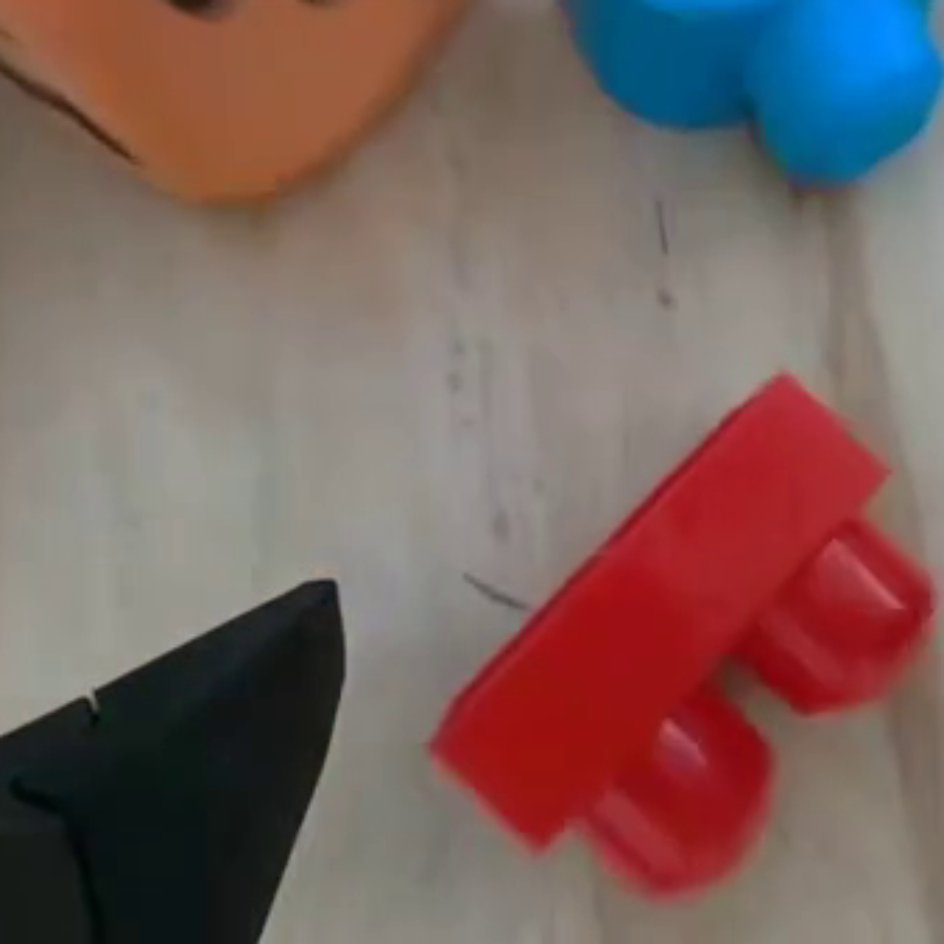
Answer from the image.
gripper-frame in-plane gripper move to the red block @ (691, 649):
5 millimeters to the right and 6 millimeters down
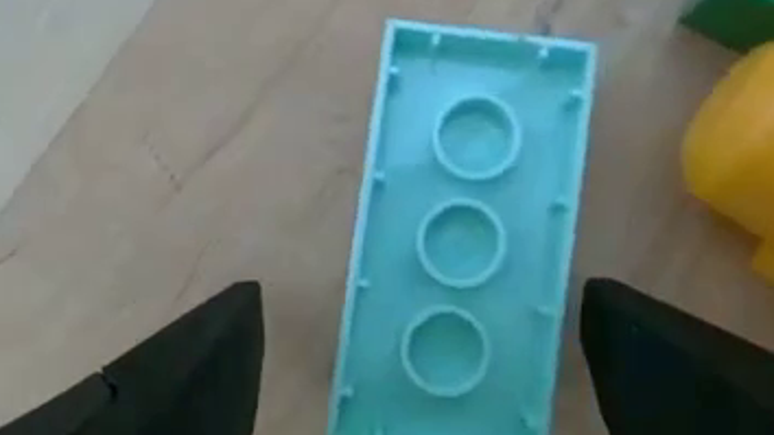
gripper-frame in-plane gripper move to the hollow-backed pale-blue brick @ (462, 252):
7 millimeters to the right and 8 millimeters up
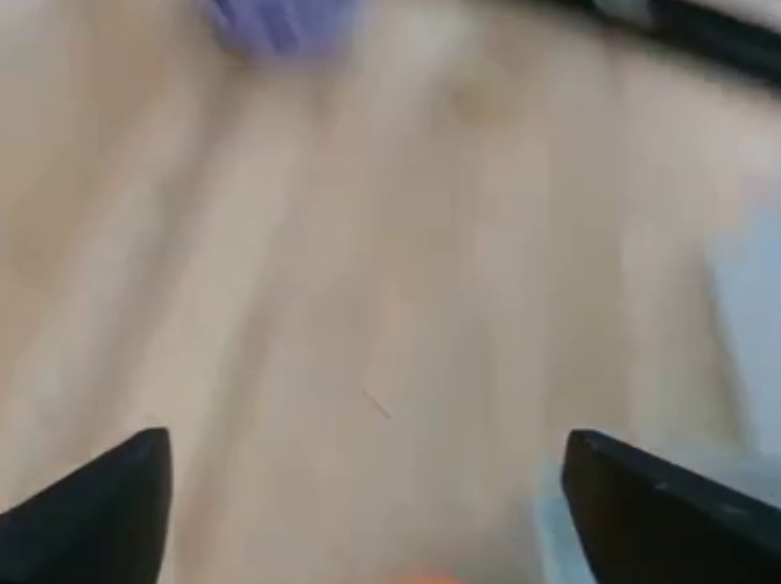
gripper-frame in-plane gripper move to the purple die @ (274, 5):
31 millimeters to the left and 102 millimeters up
